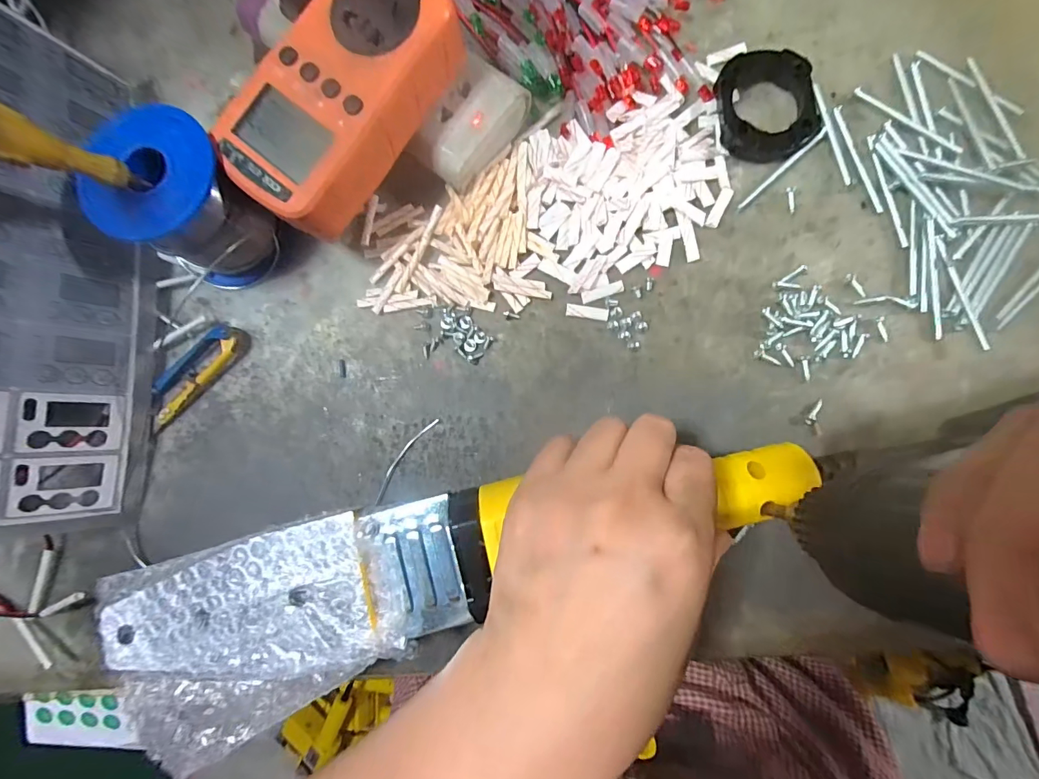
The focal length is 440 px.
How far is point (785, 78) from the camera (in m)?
0.234
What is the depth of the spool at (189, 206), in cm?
23.5
